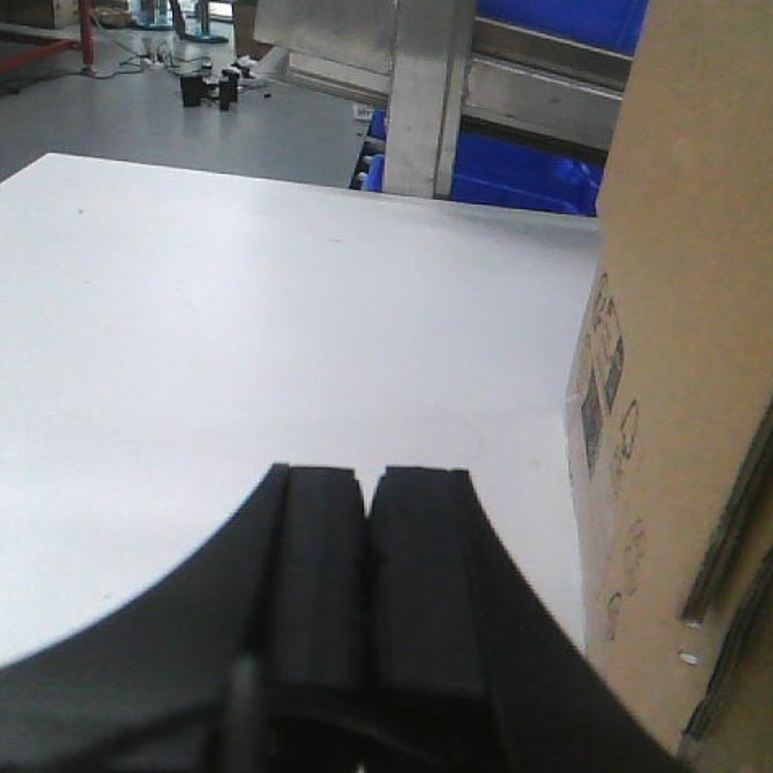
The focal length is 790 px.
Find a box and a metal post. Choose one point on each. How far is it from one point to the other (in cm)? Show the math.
Box: at (731, 322), depth ~ 17.0 cm
Metal post: at (427, 99), depth ~ 70.8 cm
Gap across the image ~ 21.9 cm
Depth gap = 70.8 - 17.0 = 53.8 cm
Straight-line distance = sqrt(gap across the image**2 + depth gap**2) = sqrt(21.9**2 + 53.8**2) = 58.1 cm
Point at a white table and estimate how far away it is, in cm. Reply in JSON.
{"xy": [176, 356], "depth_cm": 46.5}
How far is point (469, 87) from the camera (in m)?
0.731
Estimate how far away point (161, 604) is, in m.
0.076
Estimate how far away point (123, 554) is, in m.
0.328
